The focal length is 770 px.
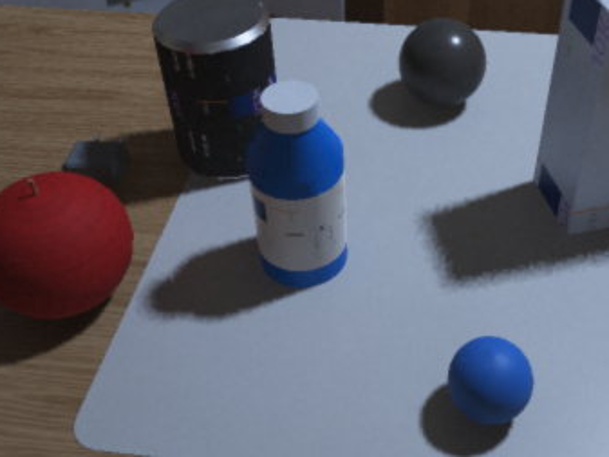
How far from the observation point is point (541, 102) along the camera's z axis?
1.906 feet

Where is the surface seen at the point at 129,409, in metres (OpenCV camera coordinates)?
(-0.090, 0.092, 0.417)

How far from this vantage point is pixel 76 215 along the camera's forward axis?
0.42 m

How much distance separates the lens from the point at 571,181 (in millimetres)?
456

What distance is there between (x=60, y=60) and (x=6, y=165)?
136 millimetres

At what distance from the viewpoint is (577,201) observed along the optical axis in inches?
18.06

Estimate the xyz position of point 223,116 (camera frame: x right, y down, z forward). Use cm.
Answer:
(-5.2, -7.2, 49.6)

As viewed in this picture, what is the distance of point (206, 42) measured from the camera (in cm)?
46.2

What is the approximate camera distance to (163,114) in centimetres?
59.9

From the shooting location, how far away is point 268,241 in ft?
1.47

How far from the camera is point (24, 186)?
1.417ft

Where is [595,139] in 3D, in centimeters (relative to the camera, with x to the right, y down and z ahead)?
(16.7, -5.1, 42.5)

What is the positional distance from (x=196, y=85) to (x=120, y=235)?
0.11 metres

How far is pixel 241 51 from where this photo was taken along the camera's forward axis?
468mm
